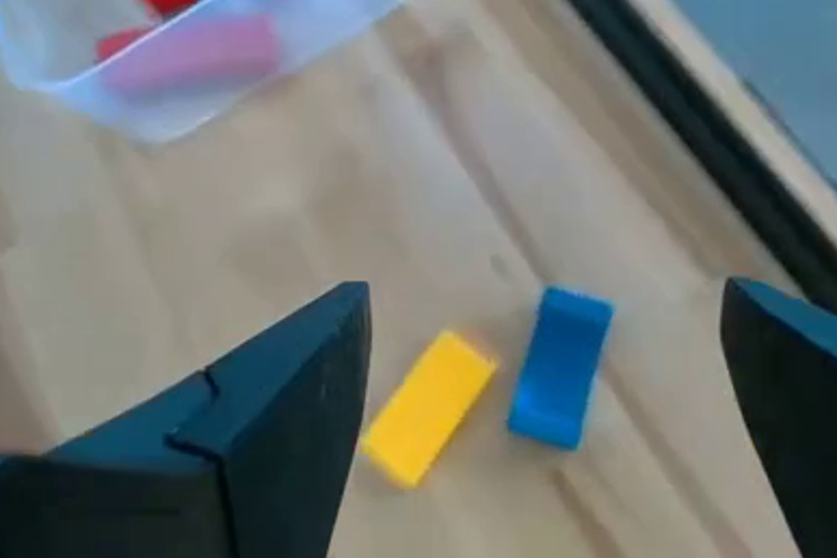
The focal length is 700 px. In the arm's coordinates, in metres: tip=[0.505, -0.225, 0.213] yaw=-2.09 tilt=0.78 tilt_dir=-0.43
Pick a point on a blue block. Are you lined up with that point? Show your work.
Blue block: at (559, 368)
Spot straight below the gripper: (554, 423)
Offset right in the image: about 0.002 m
Offset up in the image: about 0.024 m
Image right, in the arm's axes = (cos(yaw), sin(yaw)) = (cos(-2.09), sin(-2.09)) = (-0.496, -0.868)
Image up, in the arm's axes = (-sin(yaw), cos(yaw)) = (0.868, -0.496)
Move = offset right * image right + offset up * image up = 0.002 * (-0.496, -0.868) + 0.024 * (0.868, -0.496) = (0.020, -0.014) m
Target = tip + move = (0.505, -0.225) + (0.020, -0.014) = (0.525, -0.239) m
Distance to move = sqrt(0.020^2 + (-0.014)^2) = 0.024 m
Lined up (within 0.02 m)? 0.024 >= 0.02, so no
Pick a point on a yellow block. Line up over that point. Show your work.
Yellow block: at (427, 409)
Spot straight below the gripper: (554, 423)
Offset right in the image: about -0.054 m
Offset up in the image: about 0.006 m
Image right, in the arm's axes = (cos(yaw), sin(yaw)) = (cos(-2.09), sin(-2.09)) = (-0.496, -0.868)
Image up, in the arm's axes = (-sin(yaw), cos(yaw)) = (0.868, -0.496)
Move = offset right * image right + offset up * image up = -0.054 * (-0.496, -0.868) + 0.006 * (0.868, -0.496) = (0.032, 0.044) m
Target = tip + move = (0.505, -0.225) + (0.032, 0.044) = (0.537, -0.181) m
Distance to move = sqrt(0.032^2 + 0.044^2) = 0.054 m
Lined up already (within 0.02 m)? 0.054 >= 0.02, so no
